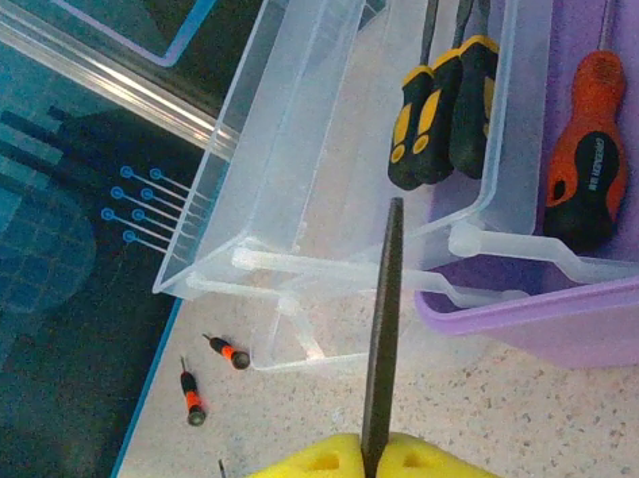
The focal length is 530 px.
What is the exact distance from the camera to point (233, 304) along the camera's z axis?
0.573 m

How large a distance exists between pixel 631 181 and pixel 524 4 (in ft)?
0.301

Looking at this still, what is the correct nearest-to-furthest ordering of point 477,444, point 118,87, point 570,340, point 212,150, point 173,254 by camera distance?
point 570,340, point 477,444, point 173,254, point 212,150, point 118,87

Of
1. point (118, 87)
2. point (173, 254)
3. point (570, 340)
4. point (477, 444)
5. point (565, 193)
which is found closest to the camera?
point (570, 340)

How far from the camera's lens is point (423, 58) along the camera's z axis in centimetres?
24.8

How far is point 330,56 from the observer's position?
238 mm

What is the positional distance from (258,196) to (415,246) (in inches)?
2.63

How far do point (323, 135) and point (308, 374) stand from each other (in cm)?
20.6

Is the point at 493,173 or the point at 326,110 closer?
the point at 493,173

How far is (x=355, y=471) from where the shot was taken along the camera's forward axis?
0.073 metres

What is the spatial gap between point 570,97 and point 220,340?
39.0cm

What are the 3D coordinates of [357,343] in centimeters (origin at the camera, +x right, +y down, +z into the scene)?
(2.5, 6.8, 34.0)

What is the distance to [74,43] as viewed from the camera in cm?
79.8

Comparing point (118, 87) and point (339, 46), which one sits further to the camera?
point (118, 87)

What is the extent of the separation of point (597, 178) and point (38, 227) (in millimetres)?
741

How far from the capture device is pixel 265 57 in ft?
1.190

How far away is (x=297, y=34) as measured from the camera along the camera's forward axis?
293 millimetres

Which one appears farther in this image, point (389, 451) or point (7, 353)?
point (7, 353)

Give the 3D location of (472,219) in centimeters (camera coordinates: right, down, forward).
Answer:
(4.2, -0.5, 14.4)

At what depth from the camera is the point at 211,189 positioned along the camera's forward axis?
31.6cm

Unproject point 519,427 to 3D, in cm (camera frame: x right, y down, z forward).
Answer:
(8.4, 7.9, 21.2)

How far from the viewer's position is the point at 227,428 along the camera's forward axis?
1.485 ft

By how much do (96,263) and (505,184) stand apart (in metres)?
0.740
